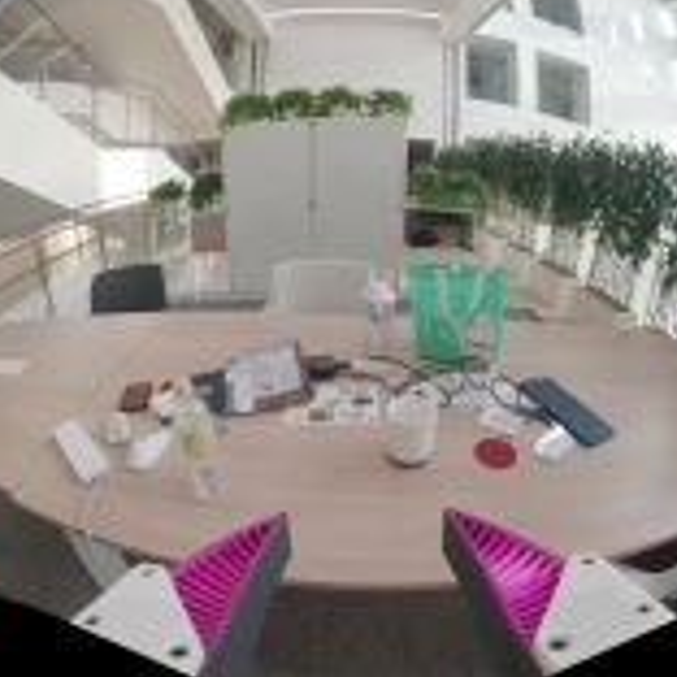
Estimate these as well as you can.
> How far does the green bag lie from the point of view of this shot? Tell me briefly.
I'd estimate 96.4 cm.
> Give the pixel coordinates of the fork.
I can't find the fork in this picture.
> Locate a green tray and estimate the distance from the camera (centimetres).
I don't see the green tray anywhere in the frame.
> From the camera, how far is the white cup? Tell me briefly.
The camera is 62.8 cm from the white cup.
